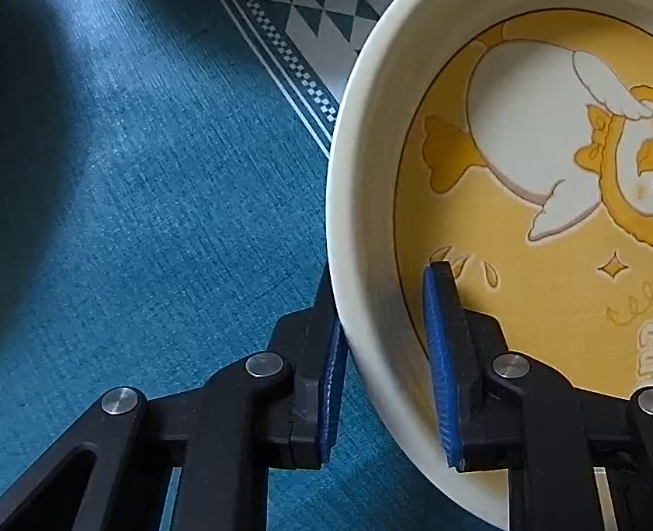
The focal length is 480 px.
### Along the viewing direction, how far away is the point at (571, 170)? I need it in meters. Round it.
0.13 meters.

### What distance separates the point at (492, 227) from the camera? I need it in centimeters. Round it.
13 centimeters.

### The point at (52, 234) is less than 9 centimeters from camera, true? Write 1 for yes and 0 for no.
0

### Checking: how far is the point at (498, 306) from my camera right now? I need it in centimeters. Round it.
13 centimeters.

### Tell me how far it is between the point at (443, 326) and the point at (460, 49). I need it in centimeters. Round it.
9 centimeters.

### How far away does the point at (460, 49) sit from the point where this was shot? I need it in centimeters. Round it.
13 centimeters.

